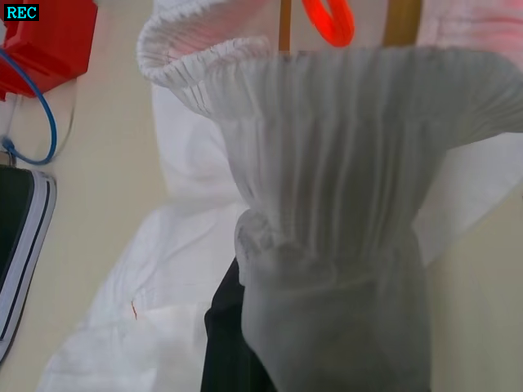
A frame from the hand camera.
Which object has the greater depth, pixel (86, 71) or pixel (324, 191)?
Pixel (86, 71)

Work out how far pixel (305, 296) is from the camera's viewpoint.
Around 2.7 in

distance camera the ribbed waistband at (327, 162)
Around 3.0 in

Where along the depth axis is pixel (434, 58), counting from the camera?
Around 2.9 in

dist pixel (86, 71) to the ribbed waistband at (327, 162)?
Around 17.0 in

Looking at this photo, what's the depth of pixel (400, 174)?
Around 3.1 in

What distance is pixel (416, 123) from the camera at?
Around 3.0 in

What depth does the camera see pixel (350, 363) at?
Around 2.6 in

